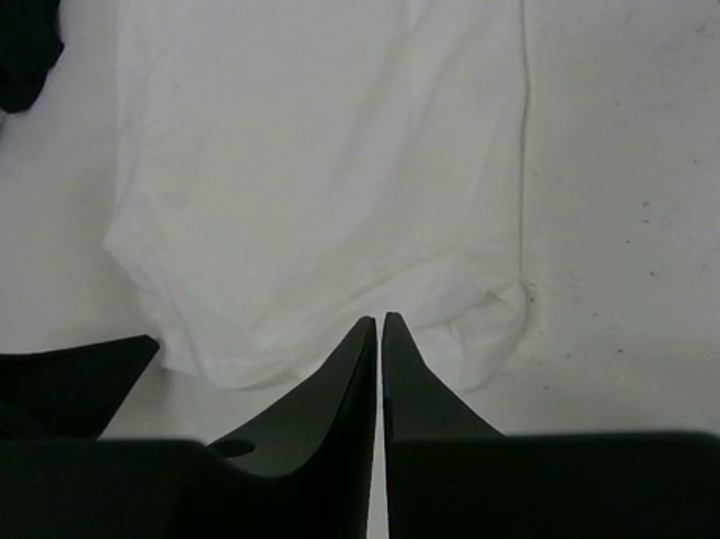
### At what distance from the camera does pixel (485, 384) appear?
1: 12.5 cm
2: 23.8 cm
2

### What's the range from the camera to pixel (234, 60)?
1: 60.3 cm
2: 36.2 cm
2

### What's the z-distance of pixel (438, 102) from the camera?
1: 103.4 cm
2: 51.8 cm
3: 25.9 cm
3

### How far away does pixel (408, 163) sit from the point where this was shot?
1: 15.2 cm
2: 26.9 cm
3: 47.6 cm
2

### Quick one: depth of pixel (13, 217)?
1: 113.4 cm
2: 31.1 cm
3: 59.4 cm
3

### For this image, determine the depth of pixel (43, 119).
1: 56.0 cm
2: 116.0 cm
1

### How far away does pixel (174, 47) sit from the point where this was shot?
1: 26.9 cm
2: 40.9 cm
2

### Let me check the distance from pixel (174, 47) to pixel (43, 119).
1: 22.0 cm
2: 2.4 cm
3: 10.6 cm
4: 5.1 cm
1

